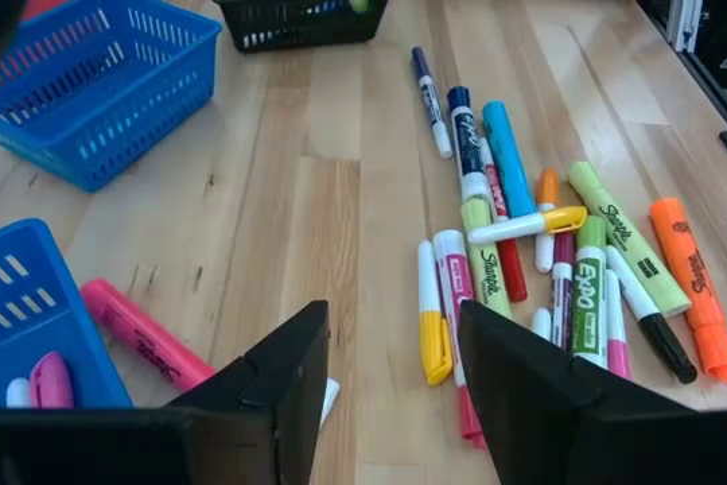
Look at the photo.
Prompt: To correct an aim that landed on the green marker at x=660, y=284 when the pink marker at x=457, y=288 was the target, which way in the image should it move, right or left?
Response: Left.

Prompt: Suppose the left side of the image were blacked out. Would the green marker at x=660, y=284 be hidden?
Response: No.

